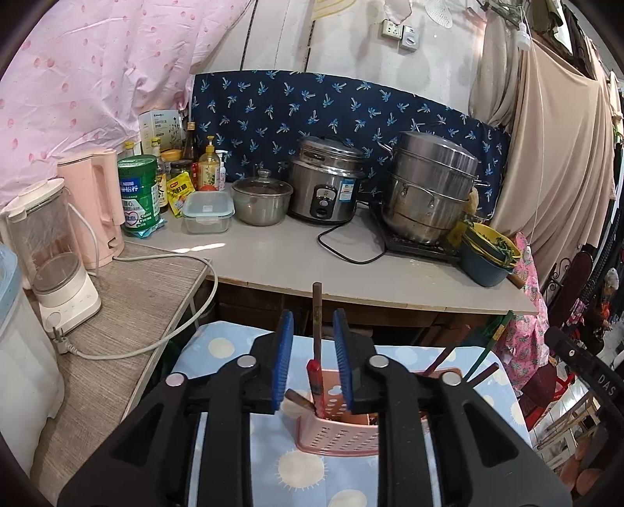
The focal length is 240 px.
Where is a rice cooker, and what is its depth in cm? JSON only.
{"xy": [326, 169], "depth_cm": 67.3}
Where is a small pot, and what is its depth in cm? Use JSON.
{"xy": [263, 197], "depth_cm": 65.6}
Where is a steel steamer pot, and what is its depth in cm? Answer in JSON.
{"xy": [432, 171], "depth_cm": 57.5}
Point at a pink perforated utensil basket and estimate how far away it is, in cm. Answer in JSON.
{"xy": [350, 437], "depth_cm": 19.8}
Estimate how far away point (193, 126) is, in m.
0.704
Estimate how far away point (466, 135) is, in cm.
81.2
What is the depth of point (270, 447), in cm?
24.3
